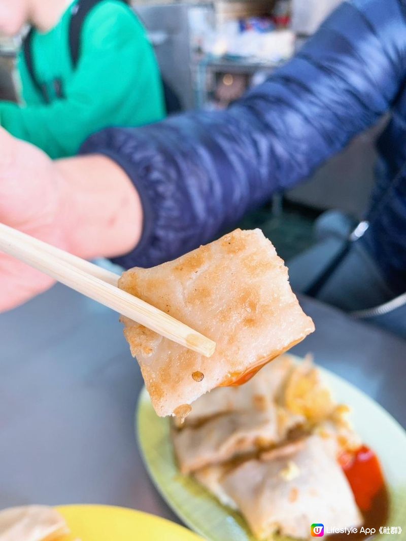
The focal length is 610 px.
sensor-to-black shoulder strap located at (31, 63) distance ... 1.40 m.
